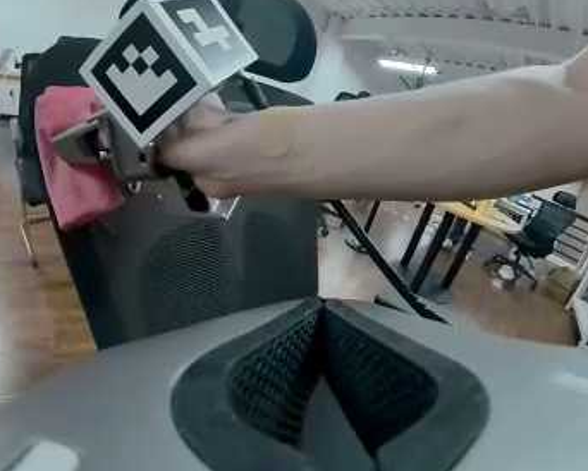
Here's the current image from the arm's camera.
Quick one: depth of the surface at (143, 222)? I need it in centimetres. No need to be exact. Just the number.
30
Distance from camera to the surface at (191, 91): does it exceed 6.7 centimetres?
yes
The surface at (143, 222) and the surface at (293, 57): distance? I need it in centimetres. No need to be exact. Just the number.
37
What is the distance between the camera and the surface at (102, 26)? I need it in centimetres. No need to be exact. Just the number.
206
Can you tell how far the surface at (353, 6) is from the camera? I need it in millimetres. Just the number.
2867
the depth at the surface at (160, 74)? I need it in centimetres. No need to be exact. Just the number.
12
